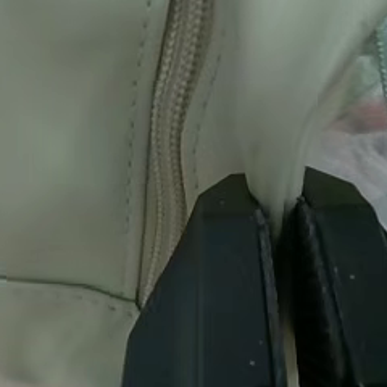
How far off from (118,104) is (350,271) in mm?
61

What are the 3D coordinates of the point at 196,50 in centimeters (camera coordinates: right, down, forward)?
(0.1, -2.4, 10.4)

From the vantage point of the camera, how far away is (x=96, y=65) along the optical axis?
11.3cm

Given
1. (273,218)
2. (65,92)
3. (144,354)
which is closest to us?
(144,354)

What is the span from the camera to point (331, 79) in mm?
83

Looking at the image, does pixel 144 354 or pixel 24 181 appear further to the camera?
pixel 24 181

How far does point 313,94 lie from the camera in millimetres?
83

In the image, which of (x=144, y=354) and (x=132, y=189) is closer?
(x=144, y=354)

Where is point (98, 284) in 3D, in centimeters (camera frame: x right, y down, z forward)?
(-2.0, 1.9, 13.5)

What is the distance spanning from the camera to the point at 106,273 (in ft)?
0.437

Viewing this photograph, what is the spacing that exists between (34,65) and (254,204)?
0.181ft

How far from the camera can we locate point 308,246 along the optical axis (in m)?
0.074

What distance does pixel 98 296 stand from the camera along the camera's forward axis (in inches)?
5.39

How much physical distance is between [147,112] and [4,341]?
74 mm

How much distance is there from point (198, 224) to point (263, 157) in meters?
0.016

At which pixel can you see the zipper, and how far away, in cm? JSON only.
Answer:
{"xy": [182, 14], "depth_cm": 10.3}

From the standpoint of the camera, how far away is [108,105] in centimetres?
11.6

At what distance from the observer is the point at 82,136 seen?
4.73 inches
